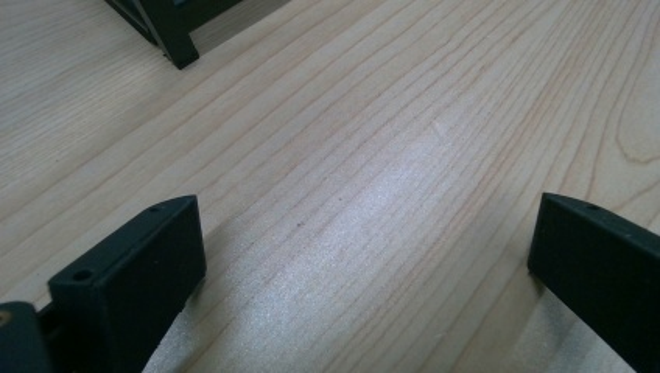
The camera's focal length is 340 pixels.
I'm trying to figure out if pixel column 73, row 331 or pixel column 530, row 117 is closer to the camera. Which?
Pixel column 73, row 331 is nearer.
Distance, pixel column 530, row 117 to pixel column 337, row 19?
That's roughly 12.5 centimeters.
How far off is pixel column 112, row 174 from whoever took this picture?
It's 16.1 centimeters away.
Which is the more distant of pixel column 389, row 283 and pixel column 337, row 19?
Pixel column 337, row 19 is further away.
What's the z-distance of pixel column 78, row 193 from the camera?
Depth: 15.7 centimeters.
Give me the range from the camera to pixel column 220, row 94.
About 18.2 centimeters.
